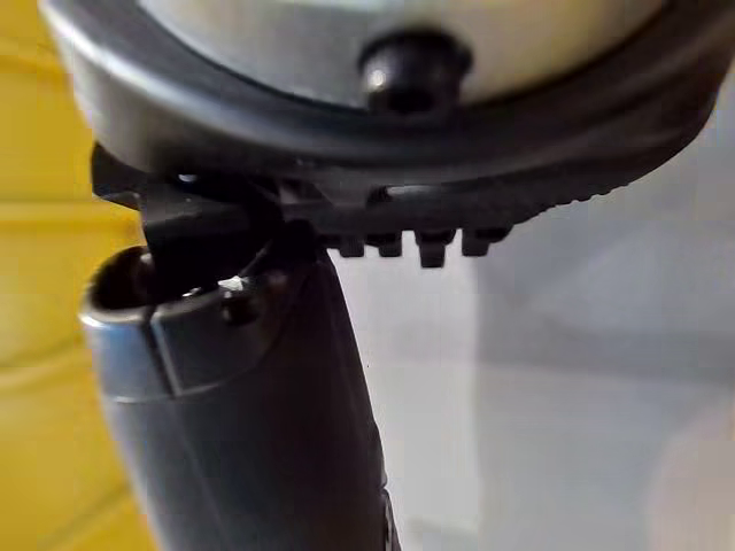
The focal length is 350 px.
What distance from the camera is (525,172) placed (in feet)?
0.204

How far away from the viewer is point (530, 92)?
54 mm

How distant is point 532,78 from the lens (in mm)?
53

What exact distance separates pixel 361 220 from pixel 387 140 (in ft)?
0.084

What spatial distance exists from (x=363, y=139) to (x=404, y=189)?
1.7cm

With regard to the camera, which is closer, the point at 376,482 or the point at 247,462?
the point at 247,462

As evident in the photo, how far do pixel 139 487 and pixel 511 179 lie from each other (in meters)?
0.089

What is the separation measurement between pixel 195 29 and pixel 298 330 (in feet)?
0.157

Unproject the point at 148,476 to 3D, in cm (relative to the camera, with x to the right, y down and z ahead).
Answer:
(-4.0, 3.5, 6.1)

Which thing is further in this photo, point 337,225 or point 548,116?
point 337,225

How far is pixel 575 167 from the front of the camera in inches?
2.46

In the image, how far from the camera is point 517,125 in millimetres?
55

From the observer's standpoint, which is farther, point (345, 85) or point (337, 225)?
point (337, 225)

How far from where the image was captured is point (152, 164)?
66mm

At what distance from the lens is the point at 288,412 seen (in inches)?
2.37

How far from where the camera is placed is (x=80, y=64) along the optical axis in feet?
0.175

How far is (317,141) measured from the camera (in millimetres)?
56

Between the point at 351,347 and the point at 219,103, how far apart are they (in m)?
0.053

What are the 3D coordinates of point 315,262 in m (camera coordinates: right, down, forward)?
(-0.012, -0.004, 0.069)

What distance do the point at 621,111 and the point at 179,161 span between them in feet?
0.242

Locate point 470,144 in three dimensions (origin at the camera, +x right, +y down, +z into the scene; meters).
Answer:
(0.015, -0.022, 0.056)
